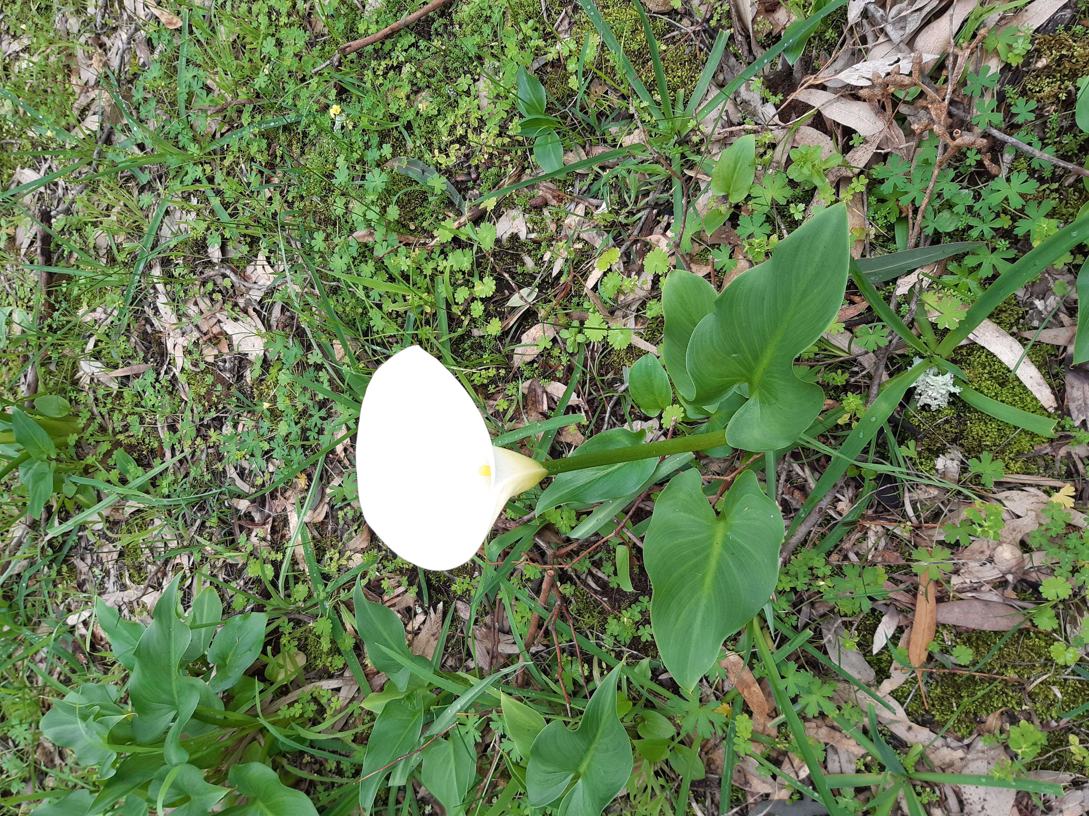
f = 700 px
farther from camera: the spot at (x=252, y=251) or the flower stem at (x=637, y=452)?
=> spot at (x=252, y=251)
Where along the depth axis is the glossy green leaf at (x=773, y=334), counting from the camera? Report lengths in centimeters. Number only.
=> 39.1
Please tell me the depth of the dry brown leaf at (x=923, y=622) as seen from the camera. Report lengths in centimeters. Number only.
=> 48.5
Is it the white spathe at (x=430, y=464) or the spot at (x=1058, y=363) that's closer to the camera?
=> white spathe at (x=430, y=464)
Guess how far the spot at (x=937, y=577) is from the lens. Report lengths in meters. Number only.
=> 0.475
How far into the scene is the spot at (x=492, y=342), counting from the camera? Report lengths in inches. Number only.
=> 24.3
